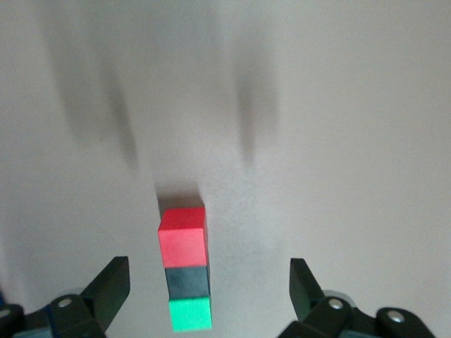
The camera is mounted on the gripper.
> Q: in the gripper frame, how should the end effector translate to align with the red block?
left 0.7 inches and up 1.0 inches
> How much should the hand move in the plane perpendicular to the gripper's axis to point right at the green cube?
left 0.6 inches and down 1.4 inches
> Let me know the depth of the green cube.
7.3 inches
